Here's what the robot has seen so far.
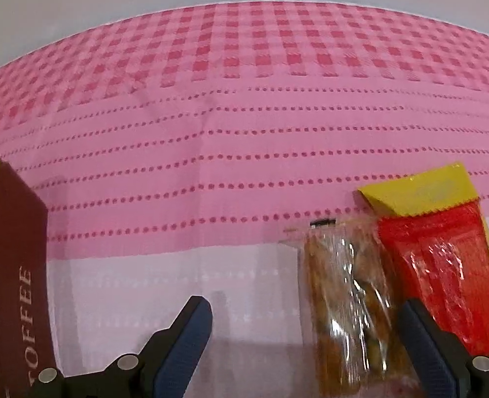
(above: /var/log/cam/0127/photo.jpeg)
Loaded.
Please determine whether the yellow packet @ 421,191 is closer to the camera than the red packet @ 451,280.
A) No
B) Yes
A
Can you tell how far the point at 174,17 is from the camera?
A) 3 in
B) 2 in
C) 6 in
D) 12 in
D
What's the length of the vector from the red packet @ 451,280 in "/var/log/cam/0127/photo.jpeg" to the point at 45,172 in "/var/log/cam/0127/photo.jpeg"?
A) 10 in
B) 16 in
A
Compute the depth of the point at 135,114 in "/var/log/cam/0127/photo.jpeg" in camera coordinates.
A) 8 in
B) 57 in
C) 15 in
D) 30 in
A
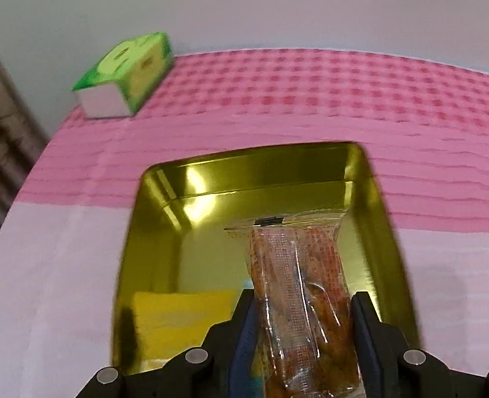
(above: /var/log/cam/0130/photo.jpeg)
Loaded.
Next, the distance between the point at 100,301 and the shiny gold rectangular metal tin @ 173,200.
4 in
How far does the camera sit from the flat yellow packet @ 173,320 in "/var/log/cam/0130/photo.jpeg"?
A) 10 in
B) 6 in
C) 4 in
B
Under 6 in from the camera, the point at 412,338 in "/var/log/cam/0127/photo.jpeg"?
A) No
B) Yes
B
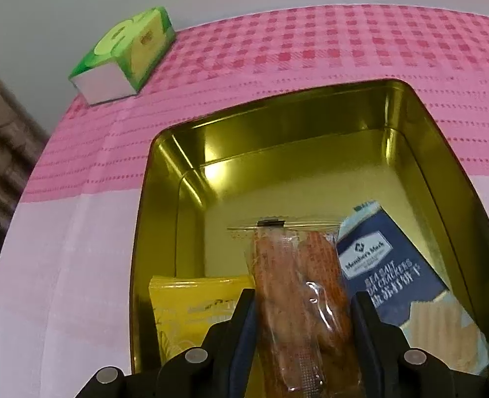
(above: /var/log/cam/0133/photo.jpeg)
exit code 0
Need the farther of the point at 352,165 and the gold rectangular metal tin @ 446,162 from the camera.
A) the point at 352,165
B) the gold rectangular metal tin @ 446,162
A
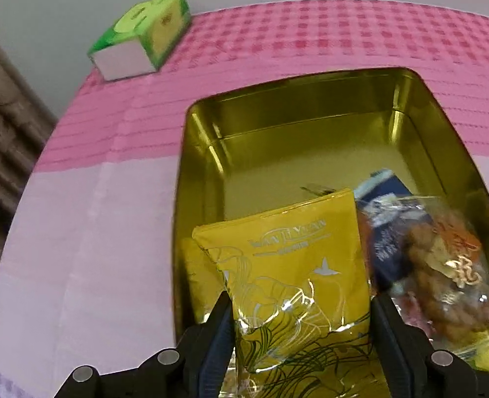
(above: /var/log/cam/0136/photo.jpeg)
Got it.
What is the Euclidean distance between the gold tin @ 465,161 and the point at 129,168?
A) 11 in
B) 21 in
A
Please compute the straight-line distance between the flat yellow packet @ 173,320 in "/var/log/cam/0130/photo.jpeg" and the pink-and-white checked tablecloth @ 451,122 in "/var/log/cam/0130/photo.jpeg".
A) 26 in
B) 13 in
B
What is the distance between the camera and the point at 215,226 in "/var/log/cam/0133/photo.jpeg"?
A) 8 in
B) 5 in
A
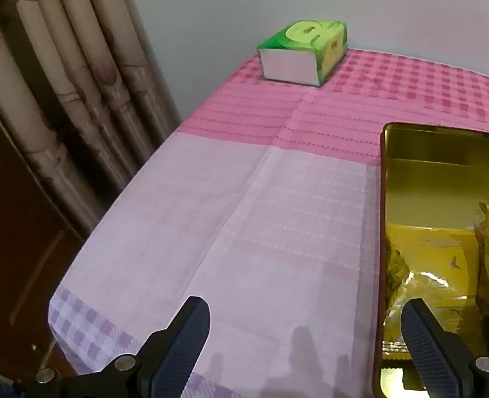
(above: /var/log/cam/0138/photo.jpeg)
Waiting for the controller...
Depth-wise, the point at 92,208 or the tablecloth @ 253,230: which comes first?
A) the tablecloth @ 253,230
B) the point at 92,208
A
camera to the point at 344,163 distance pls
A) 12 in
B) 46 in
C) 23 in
A
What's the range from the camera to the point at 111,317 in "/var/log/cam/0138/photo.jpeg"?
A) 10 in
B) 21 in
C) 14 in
A
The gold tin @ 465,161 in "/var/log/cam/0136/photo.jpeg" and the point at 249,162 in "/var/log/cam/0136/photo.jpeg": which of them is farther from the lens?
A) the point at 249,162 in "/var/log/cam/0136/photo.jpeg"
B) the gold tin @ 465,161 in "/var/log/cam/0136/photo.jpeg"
A
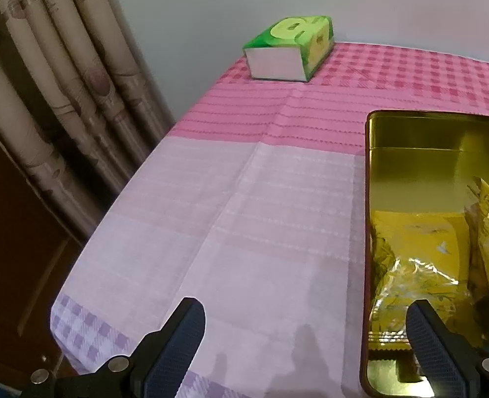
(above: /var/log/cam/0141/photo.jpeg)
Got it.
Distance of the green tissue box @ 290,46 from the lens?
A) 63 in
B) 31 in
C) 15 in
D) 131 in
C
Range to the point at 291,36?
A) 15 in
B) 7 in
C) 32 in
A
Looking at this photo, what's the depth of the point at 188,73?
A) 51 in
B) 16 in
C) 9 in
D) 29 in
D
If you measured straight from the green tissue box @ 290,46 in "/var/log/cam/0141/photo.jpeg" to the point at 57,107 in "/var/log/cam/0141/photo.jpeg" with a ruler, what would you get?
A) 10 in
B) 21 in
B
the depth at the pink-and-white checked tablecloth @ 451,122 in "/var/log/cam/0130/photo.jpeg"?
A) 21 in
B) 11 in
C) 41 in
B
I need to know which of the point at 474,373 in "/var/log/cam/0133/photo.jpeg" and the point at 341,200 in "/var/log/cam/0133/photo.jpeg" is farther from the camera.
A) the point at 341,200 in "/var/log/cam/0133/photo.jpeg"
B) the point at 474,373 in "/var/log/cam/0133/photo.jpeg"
A
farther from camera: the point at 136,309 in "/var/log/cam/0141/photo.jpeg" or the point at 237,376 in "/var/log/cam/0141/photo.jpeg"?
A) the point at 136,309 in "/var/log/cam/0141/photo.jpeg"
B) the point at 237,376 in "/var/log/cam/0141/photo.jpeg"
A
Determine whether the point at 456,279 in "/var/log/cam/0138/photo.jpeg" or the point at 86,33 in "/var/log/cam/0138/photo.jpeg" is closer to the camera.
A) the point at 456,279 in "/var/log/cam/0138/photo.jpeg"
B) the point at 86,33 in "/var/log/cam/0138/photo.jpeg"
A
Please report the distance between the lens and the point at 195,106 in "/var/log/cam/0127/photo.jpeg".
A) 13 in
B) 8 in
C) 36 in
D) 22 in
B
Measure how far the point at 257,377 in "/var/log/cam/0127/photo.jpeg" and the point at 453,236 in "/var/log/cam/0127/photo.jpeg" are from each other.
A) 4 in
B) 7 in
A
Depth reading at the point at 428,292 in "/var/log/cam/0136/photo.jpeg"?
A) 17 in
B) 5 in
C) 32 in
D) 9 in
B
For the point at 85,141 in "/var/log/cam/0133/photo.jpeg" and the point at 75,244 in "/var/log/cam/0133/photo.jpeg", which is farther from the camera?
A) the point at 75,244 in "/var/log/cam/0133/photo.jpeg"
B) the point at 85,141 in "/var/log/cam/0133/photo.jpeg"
B
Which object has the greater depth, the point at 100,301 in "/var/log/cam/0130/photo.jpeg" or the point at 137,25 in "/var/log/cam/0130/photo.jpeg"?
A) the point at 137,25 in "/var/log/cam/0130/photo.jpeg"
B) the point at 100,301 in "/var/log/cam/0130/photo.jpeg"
A
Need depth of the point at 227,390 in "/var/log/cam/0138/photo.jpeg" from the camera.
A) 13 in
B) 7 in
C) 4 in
B
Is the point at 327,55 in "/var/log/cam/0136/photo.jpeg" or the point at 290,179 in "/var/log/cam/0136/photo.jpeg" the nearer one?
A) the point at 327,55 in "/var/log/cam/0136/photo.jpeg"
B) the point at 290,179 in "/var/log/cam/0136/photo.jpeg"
B
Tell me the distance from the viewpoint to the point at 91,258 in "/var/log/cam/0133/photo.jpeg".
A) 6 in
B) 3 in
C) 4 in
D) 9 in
D
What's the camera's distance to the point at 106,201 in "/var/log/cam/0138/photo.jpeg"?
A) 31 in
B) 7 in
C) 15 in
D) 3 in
A
